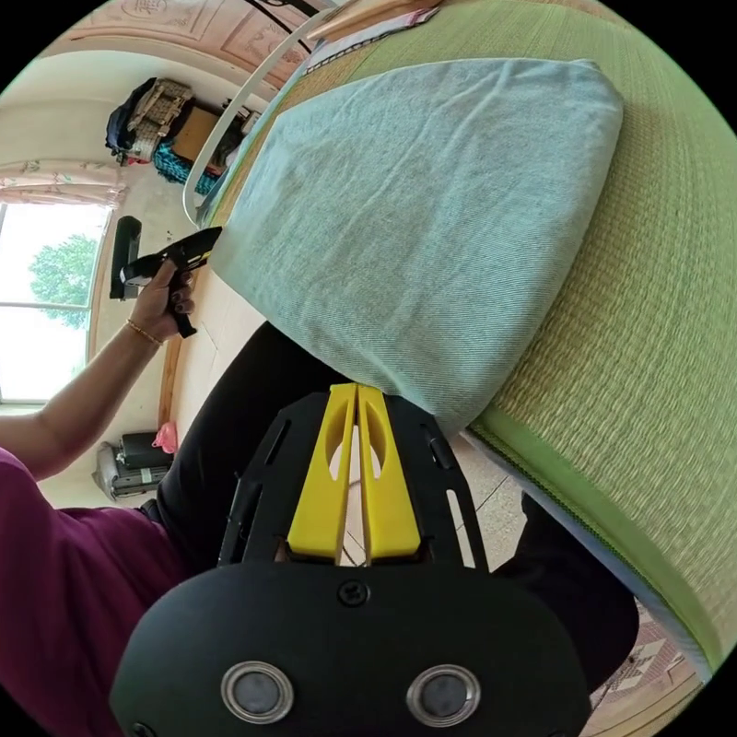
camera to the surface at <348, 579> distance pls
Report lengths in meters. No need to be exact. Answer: Relative to the camera, the surface at <348, 579> sits at a depth of 0.04 meters.
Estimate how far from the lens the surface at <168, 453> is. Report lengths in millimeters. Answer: Measured from the camera, the surface at <168, 453> is 2606 millimeters away.
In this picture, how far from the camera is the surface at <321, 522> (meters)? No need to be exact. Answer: Looking through the camera, the surface at <321, 522> is about 0.06 meters away.
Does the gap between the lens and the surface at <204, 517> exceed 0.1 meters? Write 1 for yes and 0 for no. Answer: 1
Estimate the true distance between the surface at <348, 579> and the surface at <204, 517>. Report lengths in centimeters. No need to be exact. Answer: The real-world distance between the surface at <348, 579> and the surface at <204, 517> is approximately 31 centimeters.
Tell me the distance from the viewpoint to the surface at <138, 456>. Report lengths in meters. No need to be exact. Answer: The surface at <138, 456> sits 2.34 meters from the camera.
